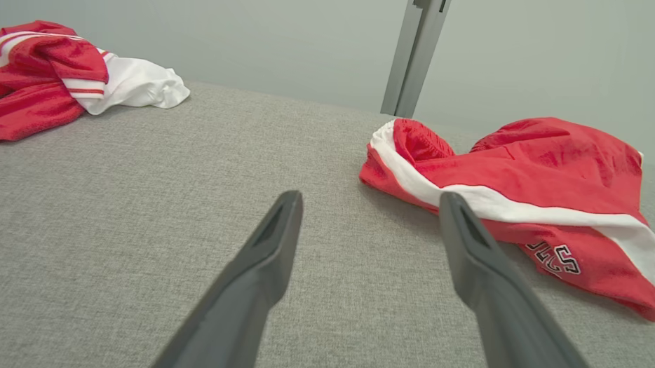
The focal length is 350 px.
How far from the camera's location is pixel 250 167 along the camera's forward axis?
285 mm

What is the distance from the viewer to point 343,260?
222 mm

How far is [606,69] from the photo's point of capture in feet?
2.202

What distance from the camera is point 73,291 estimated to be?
185 mm

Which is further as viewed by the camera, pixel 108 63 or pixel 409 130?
pixel 108 63

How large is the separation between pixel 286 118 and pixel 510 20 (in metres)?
0.535

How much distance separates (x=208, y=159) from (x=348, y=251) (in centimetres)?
14.2

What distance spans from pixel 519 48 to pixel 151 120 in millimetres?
678

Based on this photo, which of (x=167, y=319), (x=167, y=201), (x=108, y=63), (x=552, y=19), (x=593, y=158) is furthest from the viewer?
(x=552, y=19)

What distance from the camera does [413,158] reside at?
282mm

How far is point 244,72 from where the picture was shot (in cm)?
70.1

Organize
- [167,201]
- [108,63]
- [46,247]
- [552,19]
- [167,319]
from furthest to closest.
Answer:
[552,19] > [108,63] > [167,201] > [46,247] > [167,319]

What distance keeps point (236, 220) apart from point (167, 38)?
574mm

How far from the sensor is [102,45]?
672 millimetres

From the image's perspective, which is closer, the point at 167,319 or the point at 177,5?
the point at 167,319

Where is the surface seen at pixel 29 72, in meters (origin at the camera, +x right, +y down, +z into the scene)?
(-0.252, -0.094, 0.301)

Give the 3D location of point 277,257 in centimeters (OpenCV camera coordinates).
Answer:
(-1.2, 1.7, 8.2)

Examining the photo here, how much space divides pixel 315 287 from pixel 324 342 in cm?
3.4

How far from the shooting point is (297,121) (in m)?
0.372

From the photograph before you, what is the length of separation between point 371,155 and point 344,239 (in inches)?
3.02

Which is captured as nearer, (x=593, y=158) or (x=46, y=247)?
(x=46, y=247)

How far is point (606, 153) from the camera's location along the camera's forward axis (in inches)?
11.05

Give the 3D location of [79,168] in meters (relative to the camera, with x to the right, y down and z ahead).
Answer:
(-0.179, -0.011, 0.260)
